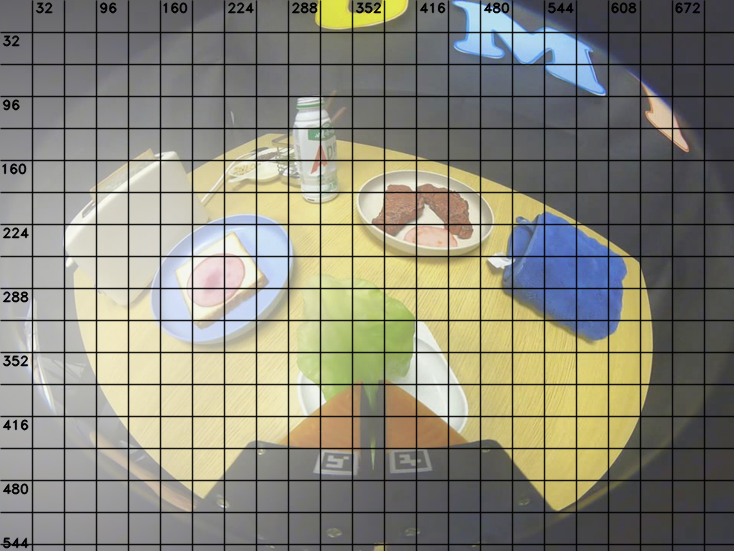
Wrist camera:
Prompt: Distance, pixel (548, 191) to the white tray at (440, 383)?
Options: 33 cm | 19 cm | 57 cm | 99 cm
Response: 57 cm

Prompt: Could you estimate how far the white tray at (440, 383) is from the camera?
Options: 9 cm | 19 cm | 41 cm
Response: 19 cm

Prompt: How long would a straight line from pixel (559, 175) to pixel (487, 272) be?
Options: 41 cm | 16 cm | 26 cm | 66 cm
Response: 41 cm

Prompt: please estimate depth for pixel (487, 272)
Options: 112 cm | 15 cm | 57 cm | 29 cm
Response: 29 cm

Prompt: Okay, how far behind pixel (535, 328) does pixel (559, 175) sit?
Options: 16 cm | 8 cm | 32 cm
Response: 16 cm

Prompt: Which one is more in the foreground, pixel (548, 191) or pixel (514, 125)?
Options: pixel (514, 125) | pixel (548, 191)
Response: pixel (514, 125)

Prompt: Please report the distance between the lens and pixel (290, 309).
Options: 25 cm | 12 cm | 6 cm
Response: 25 cm

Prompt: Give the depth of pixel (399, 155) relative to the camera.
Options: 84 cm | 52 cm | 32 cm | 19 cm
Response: 52 cm

